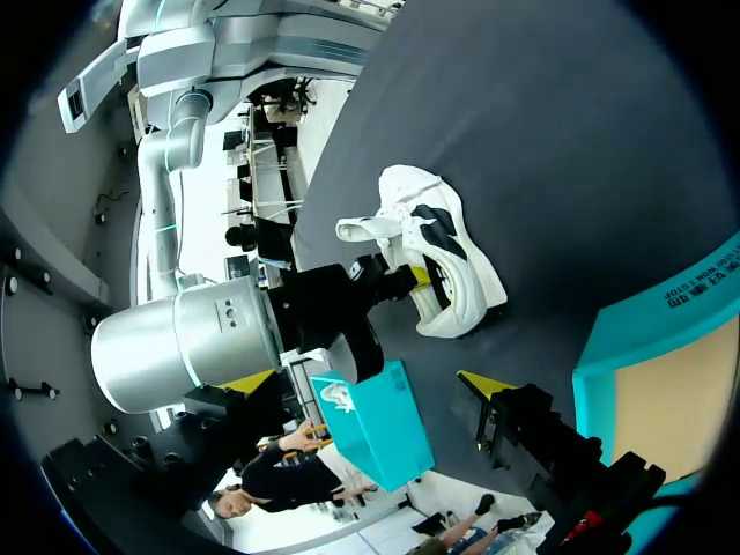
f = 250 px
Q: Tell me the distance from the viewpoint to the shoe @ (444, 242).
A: ~290 mm
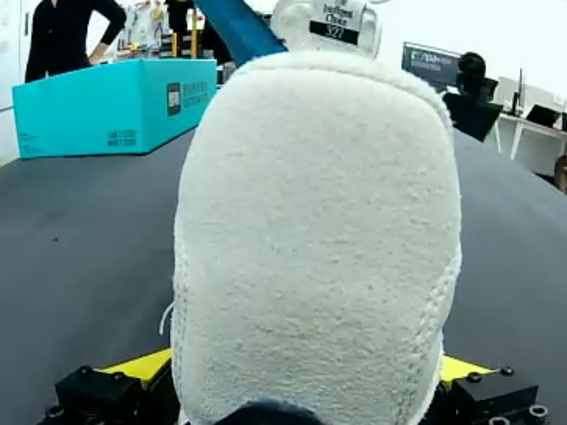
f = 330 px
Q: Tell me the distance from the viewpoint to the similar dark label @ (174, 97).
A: ~517 mm
